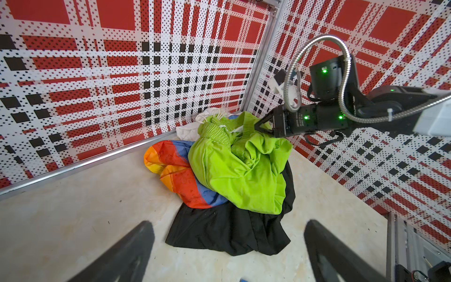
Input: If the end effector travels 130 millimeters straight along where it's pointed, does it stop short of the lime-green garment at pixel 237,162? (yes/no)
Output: yes
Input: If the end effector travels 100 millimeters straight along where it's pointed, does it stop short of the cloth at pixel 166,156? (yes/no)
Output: yes
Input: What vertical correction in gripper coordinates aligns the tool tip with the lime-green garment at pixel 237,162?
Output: down by 123 millimeters
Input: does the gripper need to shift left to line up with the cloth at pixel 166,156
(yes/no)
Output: yes
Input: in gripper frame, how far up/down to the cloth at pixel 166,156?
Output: down by 142 millimeters
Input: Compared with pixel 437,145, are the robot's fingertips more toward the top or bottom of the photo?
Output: bottom
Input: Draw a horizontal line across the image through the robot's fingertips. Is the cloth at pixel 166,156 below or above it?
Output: above
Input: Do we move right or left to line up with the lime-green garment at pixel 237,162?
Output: right
